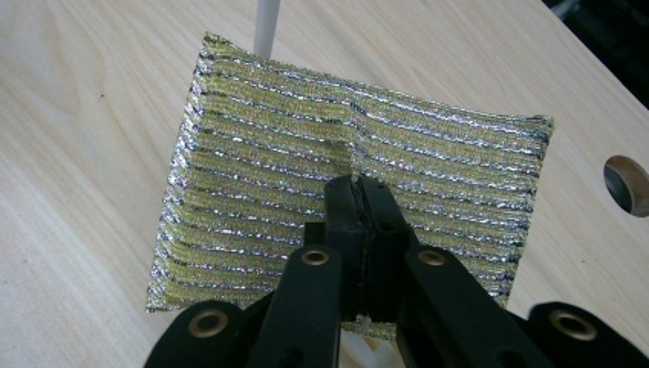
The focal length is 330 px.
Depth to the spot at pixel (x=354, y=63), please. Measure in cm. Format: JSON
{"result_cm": 22.6}
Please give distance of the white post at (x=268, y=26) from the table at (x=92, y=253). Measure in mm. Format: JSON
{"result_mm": 129}
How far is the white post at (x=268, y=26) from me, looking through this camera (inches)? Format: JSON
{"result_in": 4.9}
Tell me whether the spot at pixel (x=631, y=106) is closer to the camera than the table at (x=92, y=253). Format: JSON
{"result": false}
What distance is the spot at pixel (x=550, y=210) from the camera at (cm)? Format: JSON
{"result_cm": 22.7}
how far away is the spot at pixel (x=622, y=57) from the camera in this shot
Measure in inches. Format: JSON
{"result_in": 46.1}
